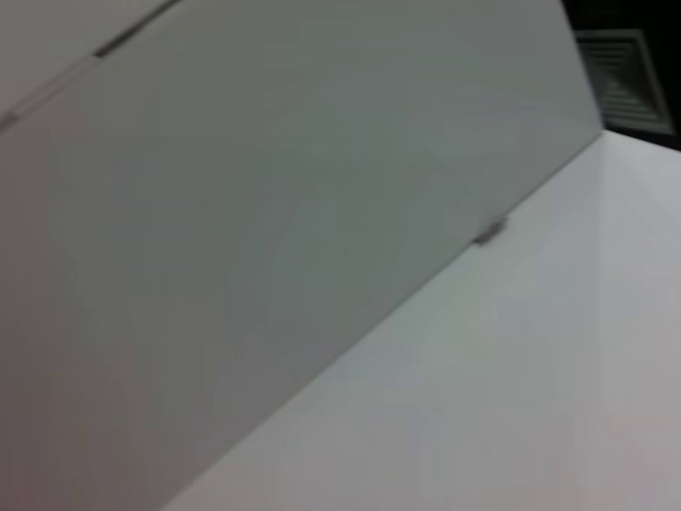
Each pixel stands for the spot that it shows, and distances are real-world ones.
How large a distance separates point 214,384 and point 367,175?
273 mm

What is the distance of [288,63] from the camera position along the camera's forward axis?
0.639m

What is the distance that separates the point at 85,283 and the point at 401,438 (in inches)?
13.14

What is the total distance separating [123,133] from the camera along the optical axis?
596 mm

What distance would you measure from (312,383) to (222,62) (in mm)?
365

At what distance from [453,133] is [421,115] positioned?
0.047 m

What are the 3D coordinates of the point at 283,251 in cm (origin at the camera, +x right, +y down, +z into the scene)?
(-5.9, -0.5, 69.8)

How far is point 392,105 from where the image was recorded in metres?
0.696

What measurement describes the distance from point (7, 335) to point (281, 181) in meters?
0.283

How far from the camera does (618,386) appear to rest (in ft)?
1.973

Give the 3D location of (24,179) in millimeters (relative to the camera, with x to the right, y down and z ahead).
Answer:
(-264, -64, 574)

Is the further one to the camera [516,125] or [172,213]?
[516,125]

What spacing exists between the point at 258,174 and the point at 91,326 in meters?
0.211

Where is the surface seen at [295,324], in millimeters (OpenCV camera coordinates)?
(-49, 75, 738)

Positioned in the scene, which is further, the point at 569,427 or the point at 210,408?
the point at 210,408

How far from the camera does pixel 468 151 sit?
29.69 inches

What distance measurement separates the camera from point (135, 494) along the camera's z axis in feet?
2.375

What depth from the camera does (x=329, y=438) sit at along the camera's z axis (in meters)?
0.717

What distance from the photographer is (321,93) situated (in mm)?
661

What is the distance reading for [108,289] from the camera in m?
0.633

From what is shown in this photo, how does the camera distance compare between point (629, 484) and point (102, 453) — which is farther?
point (102, 453)
